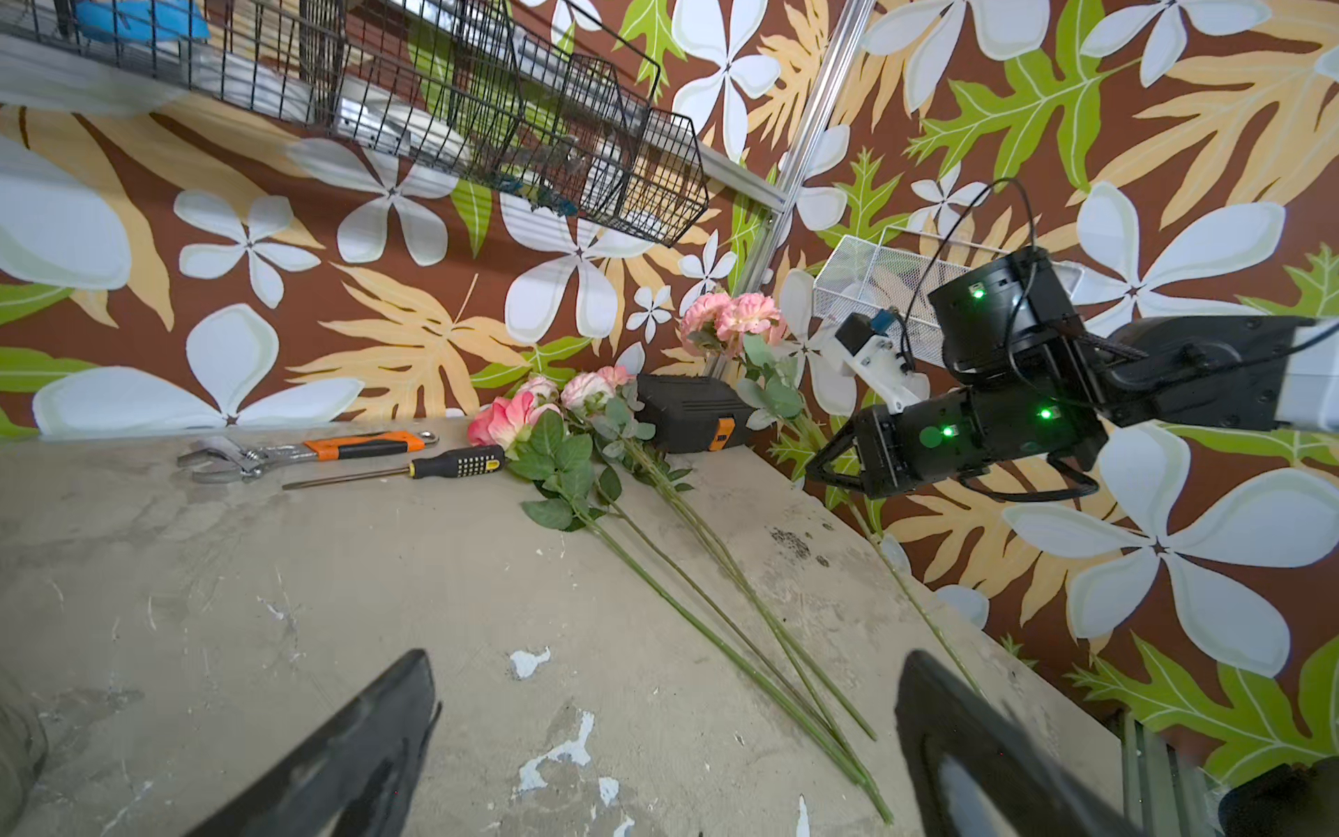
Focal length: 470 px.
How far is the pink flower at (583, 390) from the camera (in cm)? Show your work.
True size ≈ 6.9 cm
Edge pixels: (562, 392), (613, 388)
Size in the image = sqrt((613 - 562)^2 + (392 - 388)^2) = 51 px
Depth = focal length * true size / size in the image = 470 * 6.9 / 51 = 63.6 cm
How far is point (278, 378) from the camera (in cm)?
47.7
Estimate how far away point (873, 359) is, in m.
0.402
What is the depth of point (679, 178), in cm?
67.1
